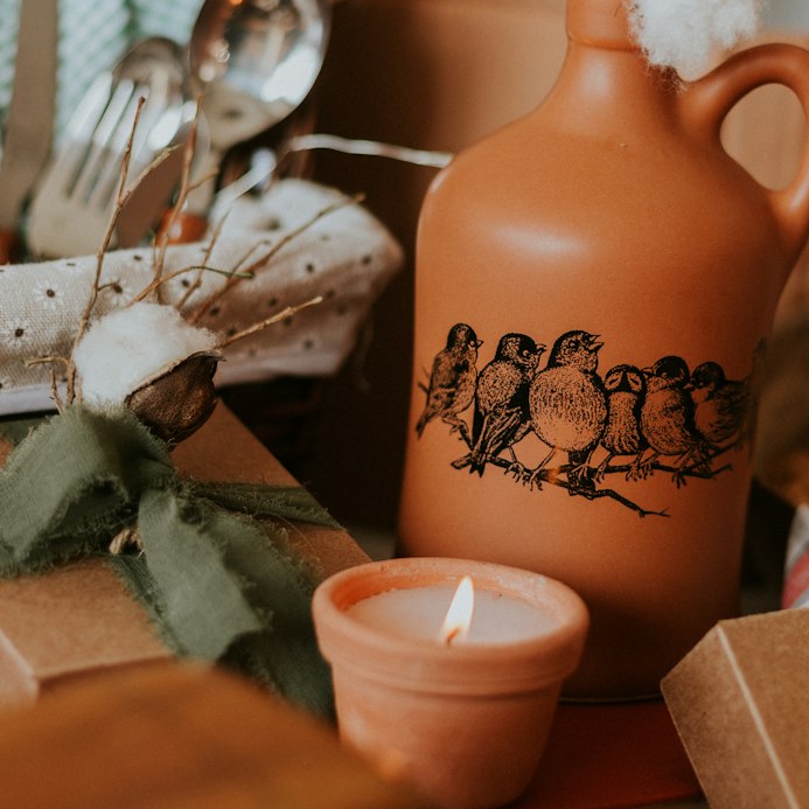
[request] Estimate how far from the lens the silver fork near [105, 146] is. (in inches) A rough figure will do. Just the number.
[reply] 29
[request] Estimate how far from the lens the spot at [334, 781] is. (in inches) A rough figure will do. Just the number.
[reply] 17
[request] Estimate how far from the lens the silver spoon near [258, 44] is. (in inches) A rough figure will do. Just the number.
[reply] 29
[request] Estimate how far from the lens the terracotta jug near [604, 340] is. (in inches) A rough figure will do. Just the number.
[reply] 24
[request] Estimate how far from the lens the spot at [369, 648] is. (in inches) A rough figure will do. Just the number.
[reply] 21
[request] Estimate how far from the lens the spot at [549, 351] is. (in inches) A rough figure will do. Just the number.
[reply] 24
